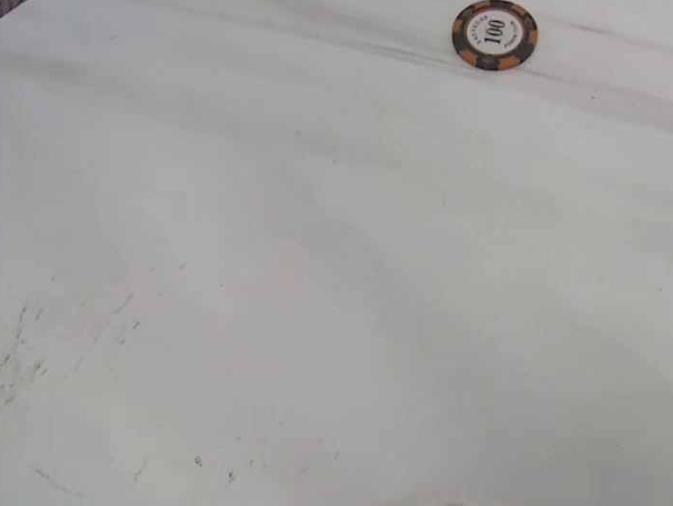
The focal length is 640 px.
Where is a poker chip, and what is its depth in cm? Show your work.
Location: (493, 28)
Edges: (452, 35), (537, 35)
Span in pixels = 537 - 452 = 85 px
Actual span ≈ 3.9 cm
Distance = focal length · actual span / span in pixels = 640 · 3.9 / 85 = 29.4 cm
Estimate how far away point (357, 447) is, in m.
0.223
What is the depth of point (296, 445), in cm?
22.4
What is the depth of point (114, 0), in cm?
32.5
